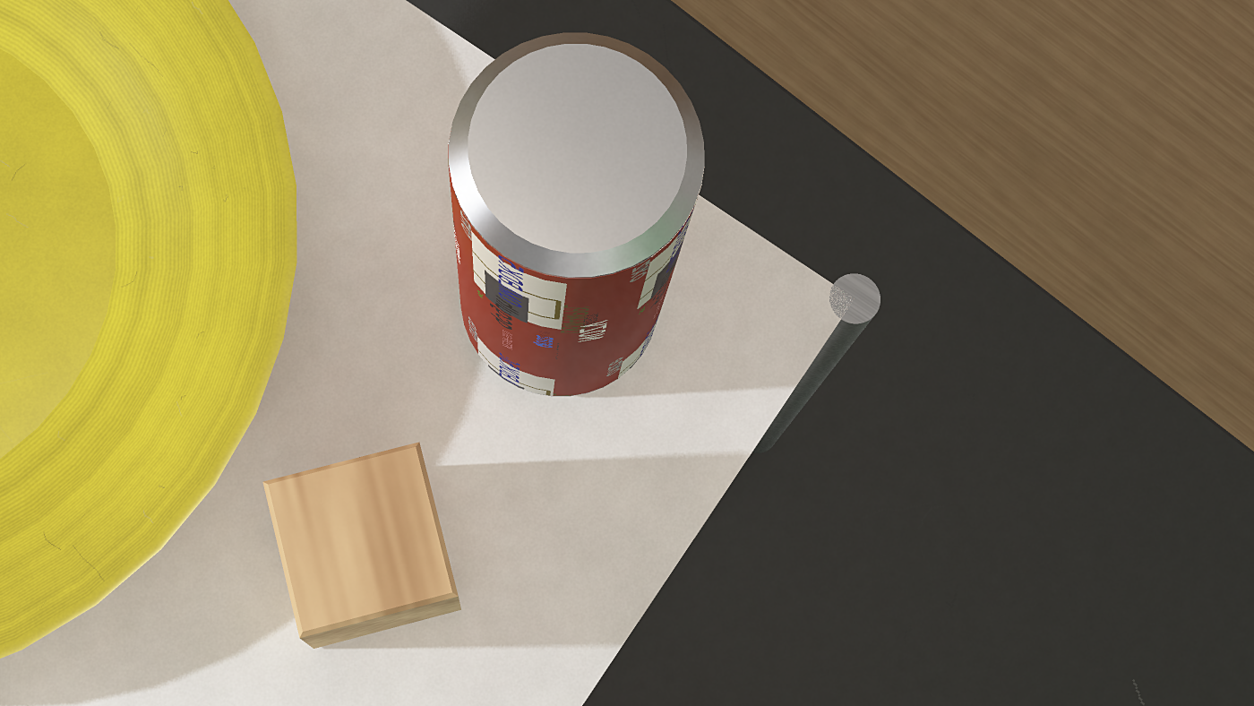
Operator: Compute the depth of the cube at (361, 546) in camera coordinates. Round it.
Robot: 19 in
Operator: How far into the scene is the can at (570, 207), counting from the camera? Round it.
Robot: 16 in
Operator: I want to know how far the spot at (460, 142) is from the camera. Round it.
Robot: 16 in
Operator: Less than 20 in between the lens and the spot at (777, 429)? Write 1 for yes and 0 for no.
Robot: 0
Operator: Is it the spot at (1145, 253) or the spot at (399, 469) that's closer to the camera?
Robot: The spot at (399, 469)
Operator: How far does the spot at (436, 138) lie from the point of view of this shot? Round it.
Robot: 21 in
Operator: depth of the spot at (277, 437)
Round it.
Robot: 21 in
